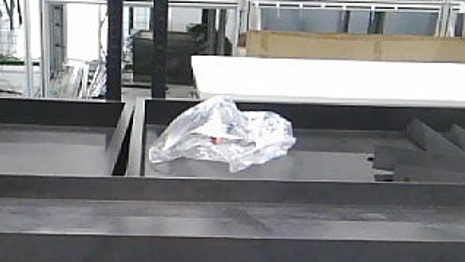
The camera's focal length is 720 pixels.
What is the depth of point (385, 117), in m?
1.774
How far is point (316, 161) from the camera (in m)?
1.481
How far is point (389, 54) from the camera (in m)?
3.322
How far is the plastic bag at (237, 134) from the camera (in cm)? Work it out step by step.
Physical span ≈ 26.9 cm
Opposite edges: (166, 127), (293, 141)
Apparent span = sqrt((293 - 166)^2 + (141 - 127)^2) = 128 px
Depth = focal length * physical span / apparent span = 720 * 26.9 / 128 = 151.3 cm
